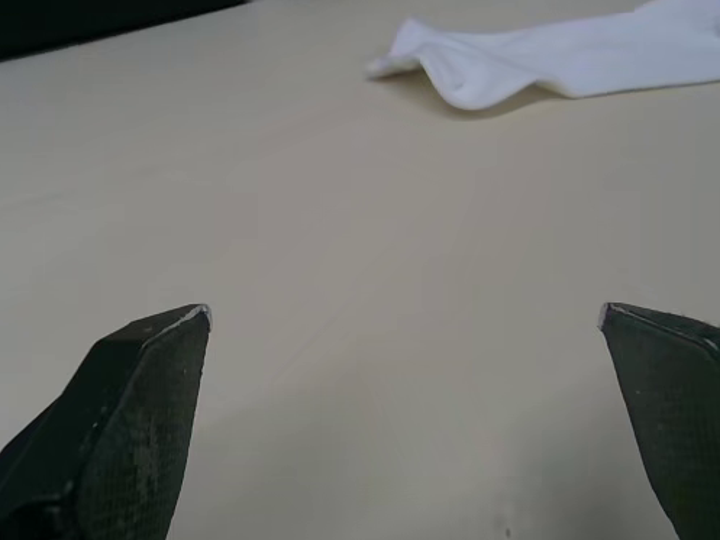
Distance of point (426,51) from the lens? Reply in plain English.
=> Approximately 288 mm.
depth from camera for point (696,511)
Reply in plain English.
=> Maybe 75 mm.
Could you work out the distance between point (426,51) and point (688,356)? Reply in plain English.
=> Close to 245 mm.
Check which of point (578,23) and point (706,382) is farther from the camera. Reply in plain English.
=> Point (578,23) is the farther one.
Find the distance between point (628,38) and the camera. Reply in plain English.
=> The depth is 327 mm.
